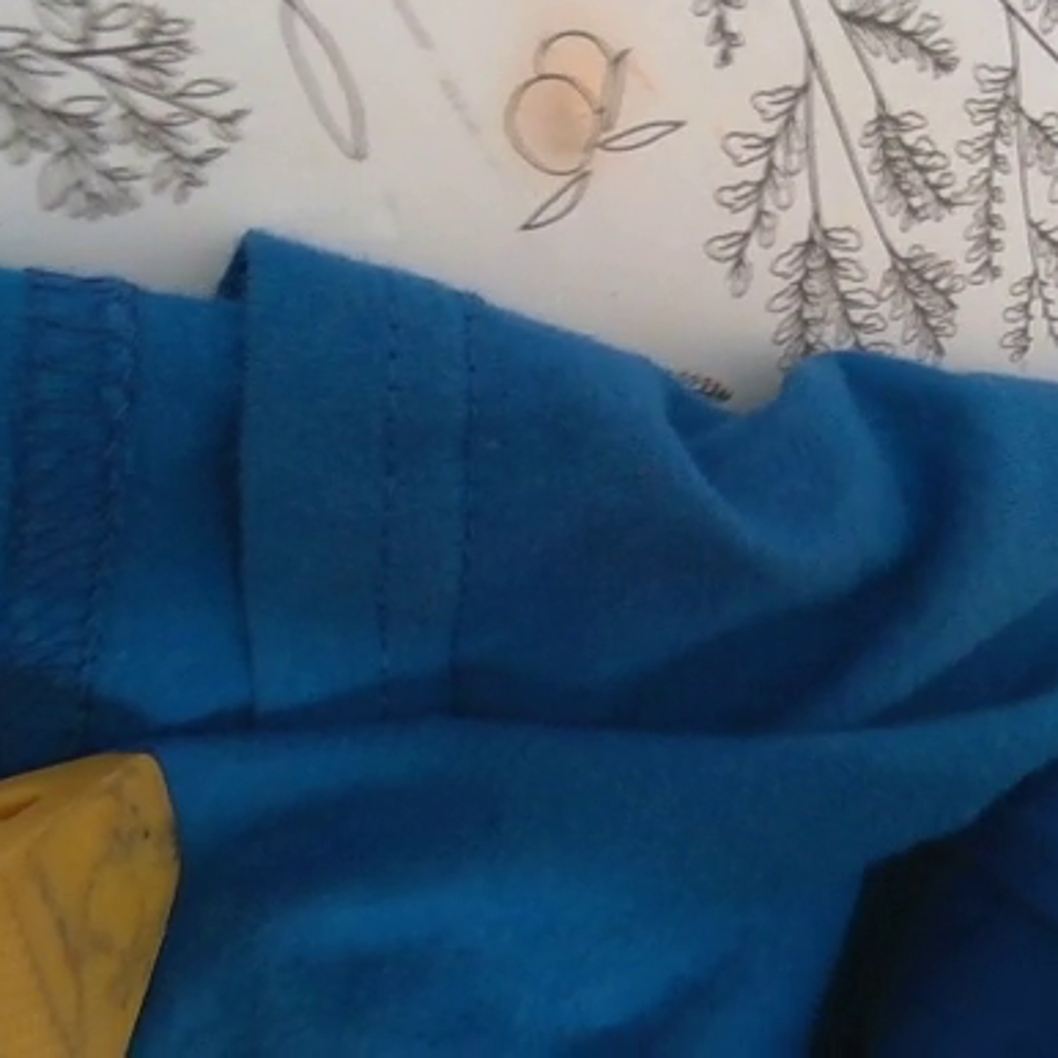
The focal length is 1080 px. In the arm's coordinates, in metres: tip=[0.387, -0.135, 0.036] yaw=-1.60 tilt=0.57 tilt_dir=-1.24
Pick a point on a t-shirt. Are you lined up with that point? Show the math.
T-shirt: at (727, 648)
Going straight down, the gripper lands at: (638, 786)
Error right in the image: about 0.012 m
Error up in the image: about 0.009 m
Image right, in the arm's axes = (cos(yaw), sin(yaw)) = (cos(-1.60), sin(-1.60)) = (-0.029, -1.000)
Image up, in the arm's axes = (-sin(yaw), cos(yaw)) = (1.000, -0.029)
Move = error right * image right + error up * image up = 0.012 * (-0.029, -1.000) + 0.009 * (1.000, -0.029) = (0.009, -0.012) m
New position = tip + move = (0.387, -0.135) + (0.009, -0.012) = (0.396, -0.147) m
Length of the move = sqrt(0.009^2 + (-0.012)^2) = 0.015 m
Lined up (within 0.02 m)? 0.015 < 0.02, so yes
